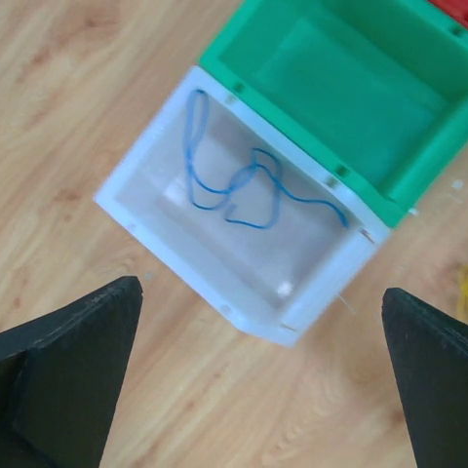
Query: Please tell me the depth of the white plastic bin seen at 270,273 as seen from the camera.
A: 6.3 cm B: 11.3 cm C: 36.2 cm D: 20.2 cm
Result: C
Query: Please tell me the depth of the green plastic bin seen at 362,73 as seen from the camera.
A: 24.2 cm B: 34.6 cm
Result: B
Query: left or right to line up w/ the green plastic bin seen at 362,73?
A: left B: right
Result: B
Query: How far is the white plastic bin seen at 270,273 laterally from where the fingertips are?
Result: Right by 0.6 cm
